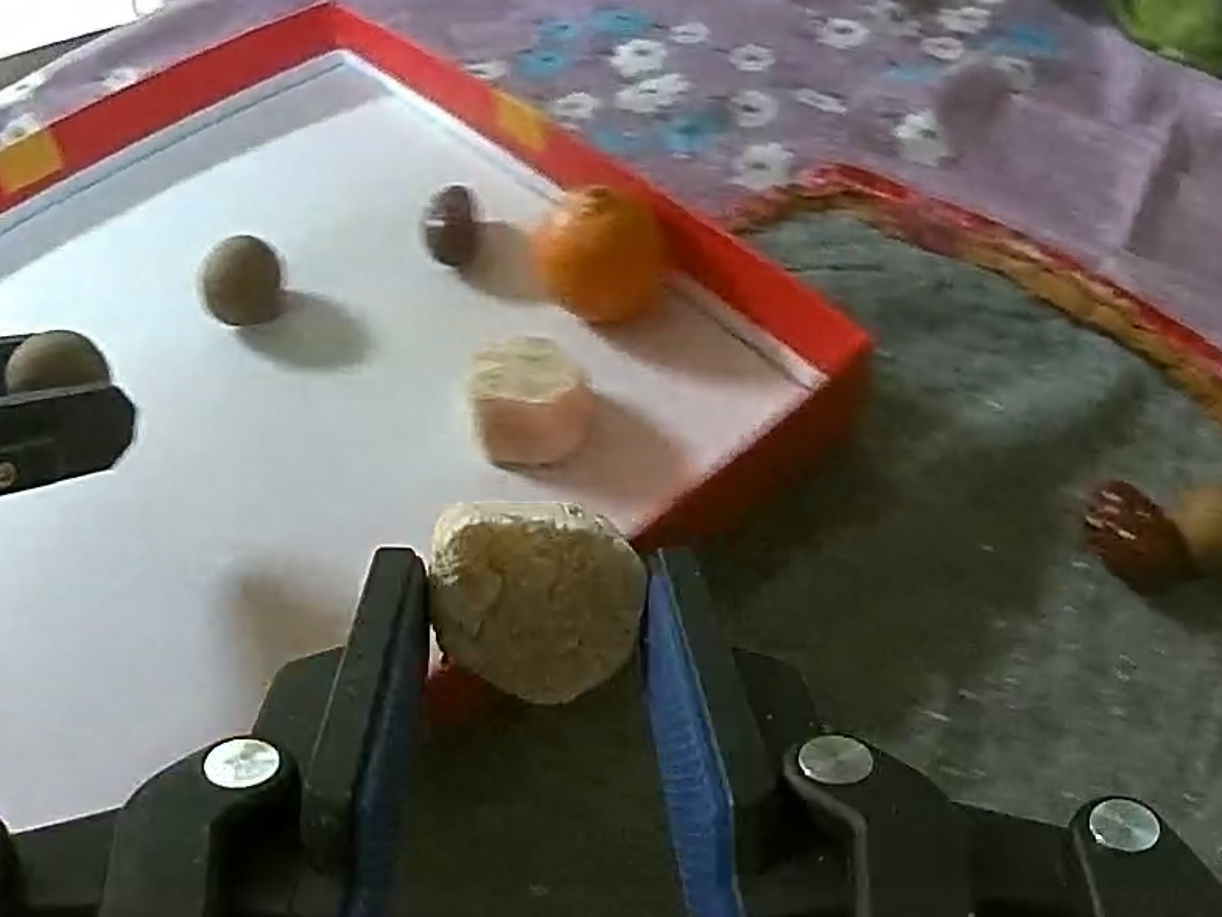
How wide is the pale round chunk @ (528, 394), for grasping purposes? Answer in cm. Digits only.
2.7
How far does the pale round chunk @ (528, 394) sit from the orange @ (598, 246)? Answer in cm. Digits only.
4.6
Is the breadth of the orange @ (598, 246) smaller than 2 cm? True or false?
false
